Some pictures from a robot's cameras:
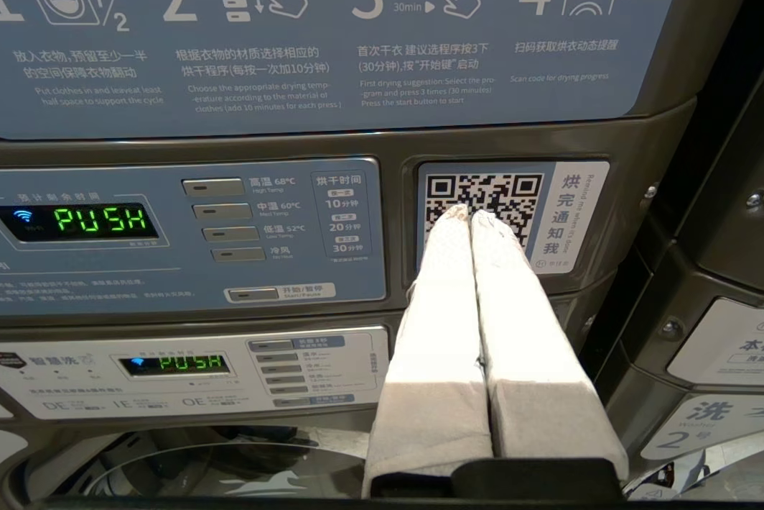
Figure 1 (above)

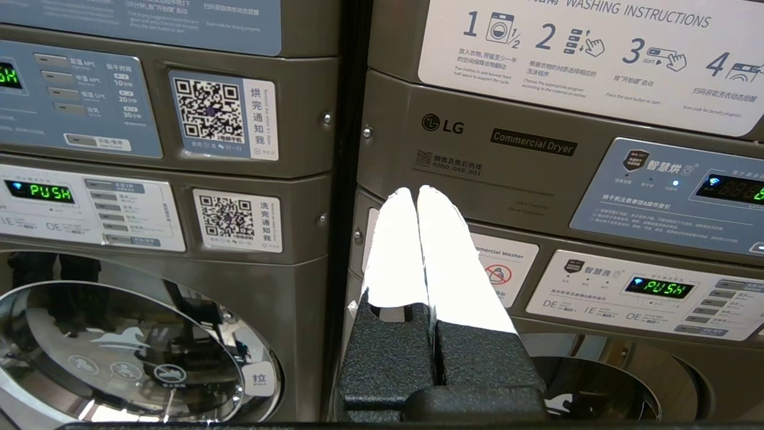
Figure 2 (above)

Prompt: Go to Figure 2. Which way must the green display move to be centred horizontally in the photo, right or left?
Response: right

